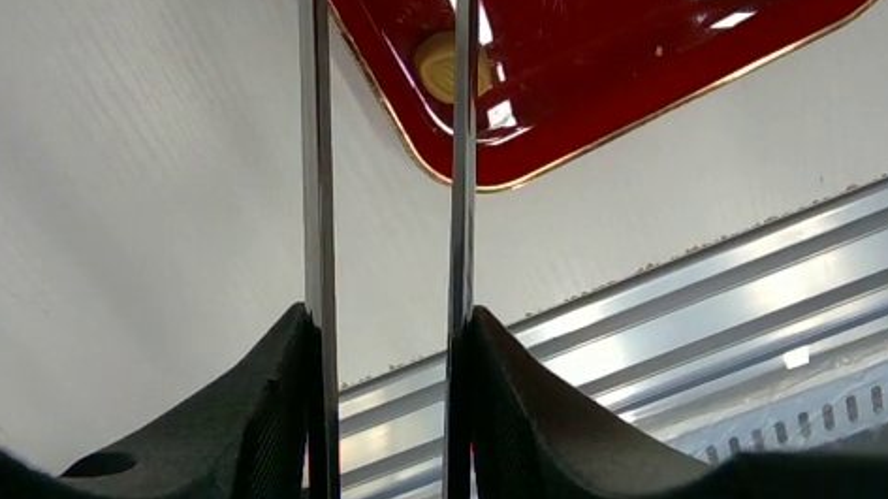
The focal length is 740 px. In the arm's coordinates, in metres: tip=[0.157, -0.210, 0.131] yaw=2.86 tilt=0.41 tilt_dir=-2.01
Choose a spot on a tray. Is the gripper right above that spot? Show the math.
Tray: at (601, 34)
Spot straight below the gripper: (365, 131)
Gap right in the image ≈ 0.078 m
Gap up in the image ≈ 0.033 m
Image right, in the arm's axes = (cos(yaw), sin(yaw)) = (cos(2.86), sin(2.86)) = (-0.961, 0.278)
Image up, in the arm's axes = (-sin(yaw), cos(yaw)) = (-0.278, -0.961)
Move = gap right · image right + gap up · image up = 0.078 · (-0.961, 0.278) + 0.033 · (-0.278, -0.961) = (-0.084, -0.010) m
New position = tip + move = (0.157, -0.210) + (-0.084, -0.010) = (0.073, -0.220) m
Length of the move = √((-0.084)² + (-0.010)²) = 0.085 m
Lined up (within 0.02 m)? 0.085 ≥ 0.02, so no
